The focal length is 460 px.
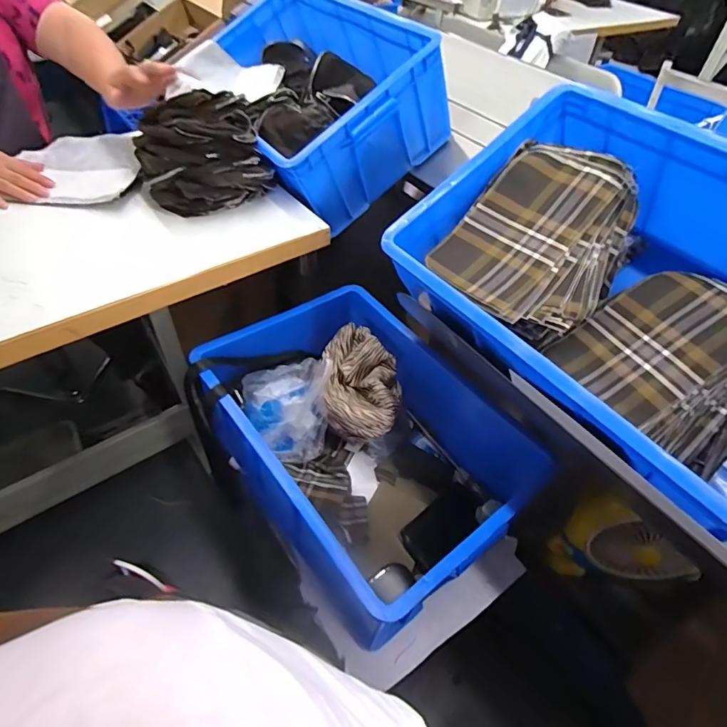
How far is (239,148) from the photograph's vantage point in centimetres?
76.9

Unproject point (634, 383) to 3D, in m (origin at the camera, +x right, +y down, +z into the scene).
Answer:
(0.322, 0.024, 0.550)

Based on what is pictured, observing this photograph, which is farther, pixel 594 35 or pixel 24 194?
pixel 594 35

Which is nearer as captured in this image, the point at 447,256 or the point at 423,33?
the point at 447,256

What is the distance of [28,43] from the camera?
880 mm

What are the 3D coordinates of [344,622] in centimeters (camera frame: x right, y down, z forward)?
(-2.7, 37.1, 66.4)

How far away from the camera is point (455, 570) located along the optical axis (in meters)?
0.588

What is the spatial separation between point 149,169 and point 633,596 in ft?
3.703

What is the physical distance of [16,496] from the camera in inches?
35.34

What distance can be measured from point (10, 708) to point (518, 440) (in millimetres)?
731

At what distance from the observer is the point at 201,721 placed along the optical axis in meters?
0.140

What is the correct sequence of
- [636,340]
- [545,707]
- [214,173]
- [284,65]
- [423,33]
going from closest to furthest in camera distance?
[636,340] < [214,173] < [423,33] < [545,707] < [284,65]

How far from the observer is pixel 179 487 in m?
1.185

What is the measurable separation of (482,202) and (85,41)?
0.806m

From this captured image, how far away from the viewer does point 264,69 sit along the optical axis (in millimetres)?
1026

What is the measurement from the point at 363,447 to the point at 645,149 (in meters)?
0.621

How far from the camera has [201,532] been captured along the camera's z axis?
120.0cm

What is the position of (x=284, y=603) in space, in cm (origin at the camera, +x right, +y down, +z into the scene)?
(-19.1, 58.1, 112.4)

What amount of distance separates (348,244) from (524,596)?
1056 mm

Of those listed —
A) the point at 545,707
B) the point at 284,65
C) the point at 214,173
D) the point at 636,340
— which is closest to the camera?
the point at 636,340

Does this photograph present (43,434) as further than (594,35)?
No

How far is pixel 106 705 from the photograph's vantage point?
0.134 meters

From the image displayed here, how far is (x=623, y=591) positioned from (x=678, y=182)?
0.723 meters
